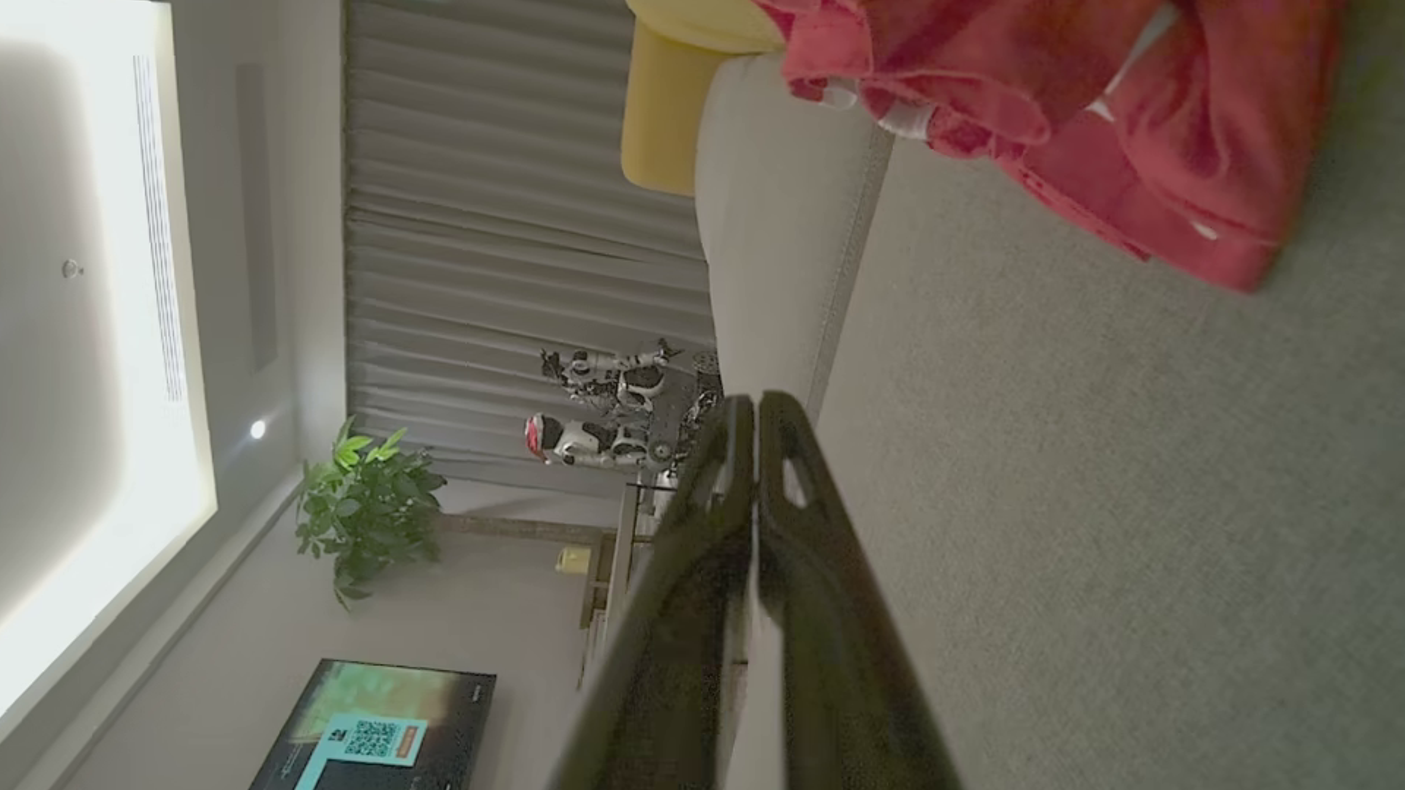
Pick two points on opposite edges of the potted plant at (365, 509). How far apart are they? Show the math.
Physical span ≈ 71.9 cm
Edge pixels: (311, 553), (429, 460)
Apparent span = sqrt((429 - 311)^2 + (553 - 460)^2) = 150 px
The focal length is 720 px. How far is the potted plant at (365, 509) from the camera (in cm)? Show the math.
Distance = focal length * physical span / apparent span = 720 * 71.9 / 150 = 345.1 cm
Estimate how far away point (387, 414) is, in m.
4.215
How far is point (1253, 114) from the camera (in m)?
0.135
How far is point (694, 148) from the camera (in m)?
2.964
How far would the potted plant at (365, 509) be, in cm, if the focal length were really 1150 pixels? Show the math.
Distance = focal length * physical span / apparent span = 1150 * 71.9 / 150 = 551.2 cm
